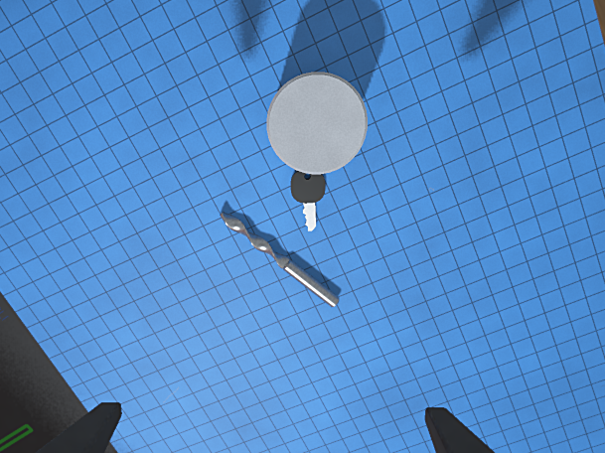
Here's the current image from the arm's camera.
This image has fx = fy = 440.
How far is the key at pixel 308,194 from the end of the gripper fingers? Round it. About 14 cm
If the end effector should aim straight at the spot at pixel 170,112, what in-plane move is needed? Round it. 7 cm left; 9 cm up
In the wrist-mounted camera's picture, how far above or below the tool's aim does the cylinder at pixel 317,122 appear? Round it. 9 cm up
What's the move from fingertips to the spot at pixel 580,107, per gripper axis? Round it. 17 cm right; 10 cm up; 14 cm forward
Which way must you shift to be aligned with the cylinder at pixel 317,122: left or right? Right
